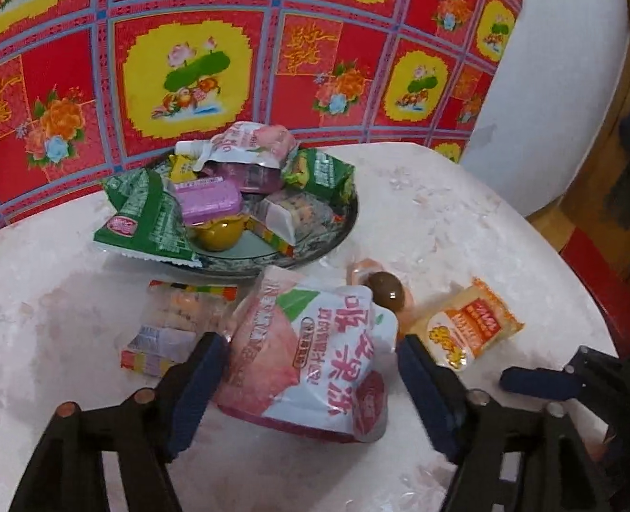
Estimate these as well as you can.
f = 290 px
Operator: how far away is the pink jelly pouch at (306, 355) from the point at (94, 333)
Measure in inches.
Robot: Roughly 4.7in.
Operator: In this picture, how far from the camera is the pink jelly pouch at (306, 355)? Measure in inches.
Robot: Roughly 4.3in.
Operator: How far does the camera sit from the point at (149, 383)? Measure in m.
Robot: Roughly 0.114m.
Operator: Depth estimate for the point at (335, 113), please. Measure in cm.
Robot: Roughly 30.9cm.
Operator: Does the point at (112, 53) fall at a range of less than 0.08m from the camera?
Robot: No.
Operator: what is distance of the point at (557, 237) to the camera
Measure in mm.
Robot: Roughly 1555mm.
